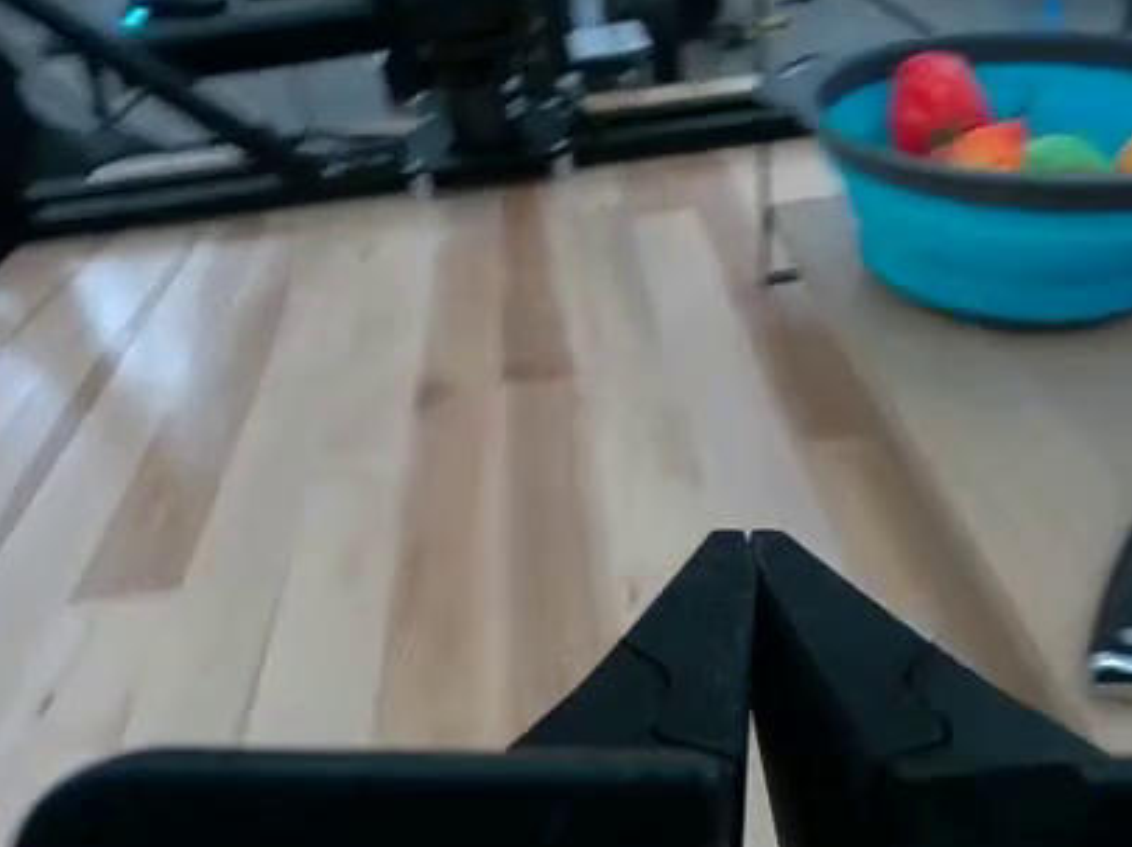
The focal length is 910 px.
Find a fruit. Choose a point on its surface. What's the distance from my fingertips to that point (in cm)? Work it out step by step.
Where the fingertips would meet: pixel (752, 568), depth ≈ 10.9 cm
Fruit: pixel (937, 96), depth ≈ 42.5 cm
Ahead = object depth - fingertip depth = 42.5 - 10.9 = 31.6 cm
Right of the fingertips ≈ 11.8 cm
Down from the fingertips ≈ -16.7 cm
Total distance = √(ahead² + right² + down²) = √(31.6² + 11.8² + (-16.7)²) = 37.6 cm
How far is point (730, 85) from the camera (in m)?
0.80
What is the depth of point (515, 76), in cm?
67.9
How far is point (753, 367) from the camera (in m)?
0.46
